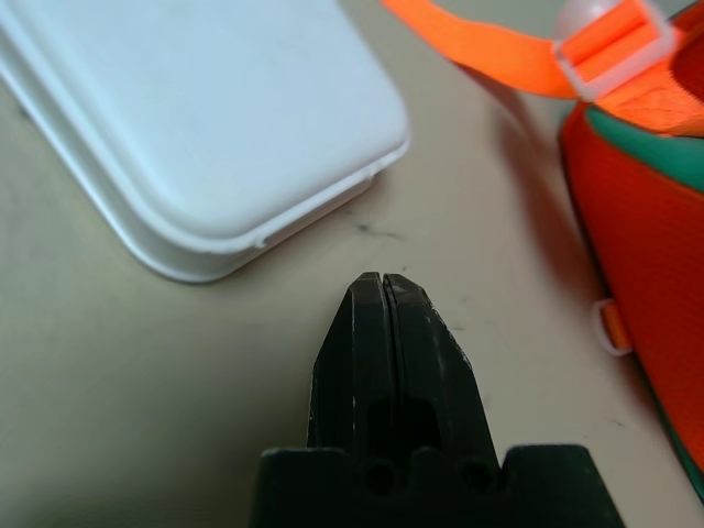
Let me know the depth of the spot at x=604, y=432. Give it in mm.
Its depth is about 179 millimeters.
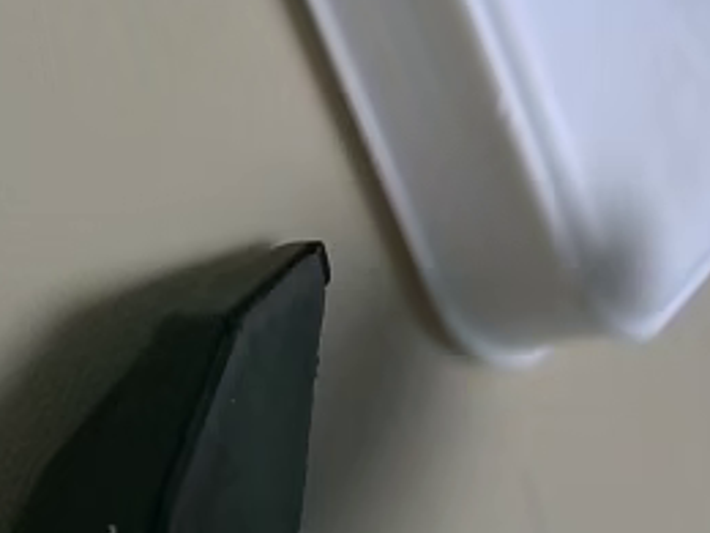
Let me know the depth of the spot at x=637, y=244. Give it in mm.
Its depth is about 148 millimeters.
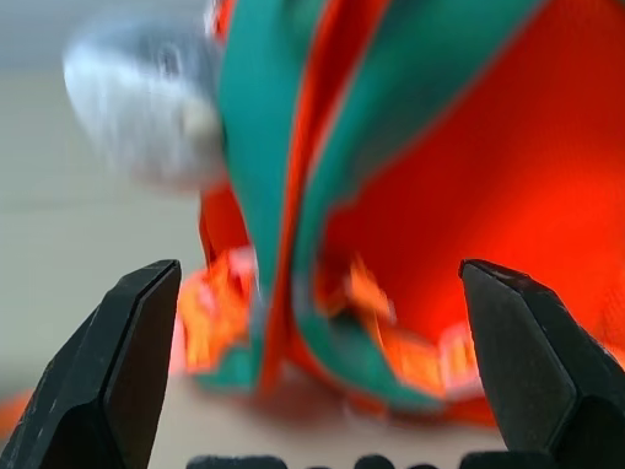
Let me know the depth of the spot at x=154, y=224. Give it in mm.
Its depth is about 462 millimeters.
